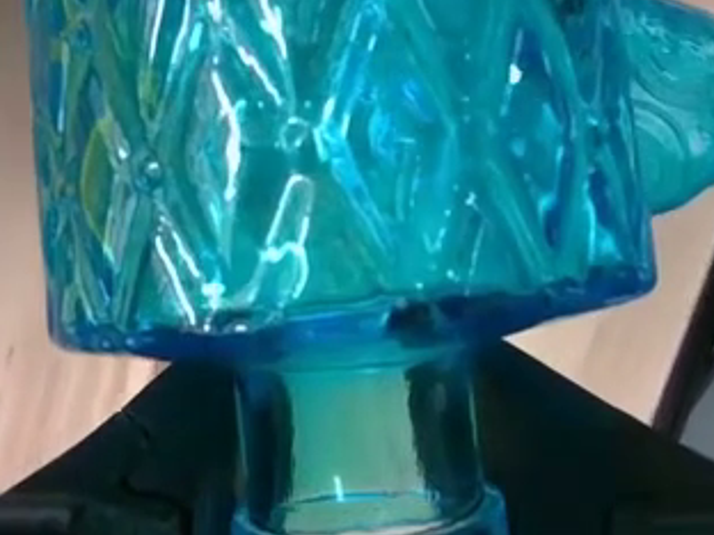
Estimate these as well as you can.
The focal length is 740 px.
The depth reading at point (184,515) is 6.1cm.
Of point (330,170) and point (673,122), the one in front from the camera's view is point (330,170).
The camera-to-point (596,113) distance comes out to 7.7cm.
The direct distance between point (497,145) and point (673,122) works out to 17.5cm.
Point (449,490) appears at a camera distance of 7.8cm.
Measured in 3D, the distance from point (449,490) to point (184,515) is 2.9cm.
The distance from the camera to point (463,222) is 6.9cm.
